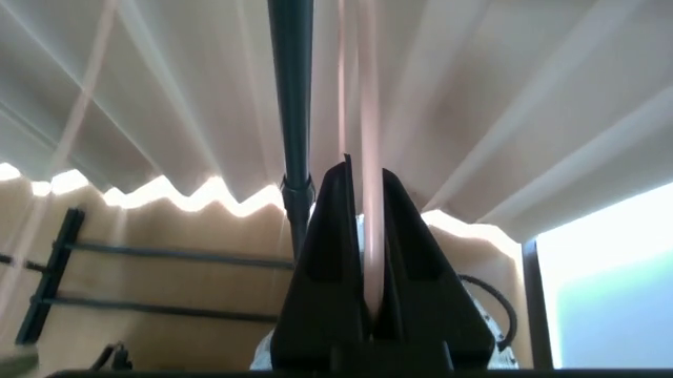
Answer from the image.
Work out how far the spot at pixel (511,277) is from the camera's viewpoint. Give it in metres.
Around 1.088 metres.

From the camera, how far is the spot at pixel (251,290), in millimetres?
The spot at pixel (251,290) sits about 962 millimetres away.

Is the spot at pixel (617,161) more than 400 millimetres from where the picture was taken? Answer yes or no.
Yes

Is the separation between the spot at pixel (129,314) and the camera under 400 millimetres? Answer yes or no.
No

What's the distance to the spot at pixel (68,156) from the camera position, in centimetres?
It's 85.7 centimetres away.

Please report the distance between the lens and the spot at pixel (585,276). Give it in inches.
Estimated at 35.0 inches.

